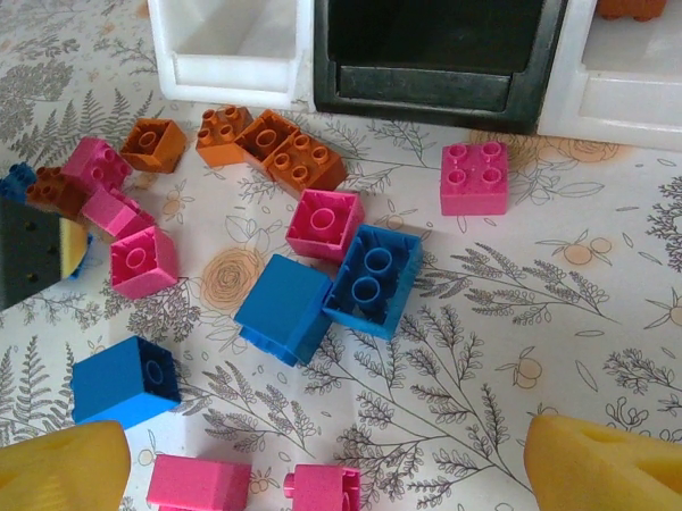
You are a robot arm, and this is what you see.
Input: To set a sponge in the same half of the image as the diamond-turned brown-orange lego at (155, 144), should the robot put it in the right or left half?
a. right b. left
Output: b
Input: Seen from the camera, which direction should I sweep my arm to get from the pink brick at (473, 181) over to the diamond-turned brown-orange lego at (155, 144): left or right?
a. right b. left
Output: b
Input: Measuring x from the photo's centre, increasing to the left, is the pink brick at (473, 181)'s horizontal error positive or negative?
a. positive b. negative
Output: b
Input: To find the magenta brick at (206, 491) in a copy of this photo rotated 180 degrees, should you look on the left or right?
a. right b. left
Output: a
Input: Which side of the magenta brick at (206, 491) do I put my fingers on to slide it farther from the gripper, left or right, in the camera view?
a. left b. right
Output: b
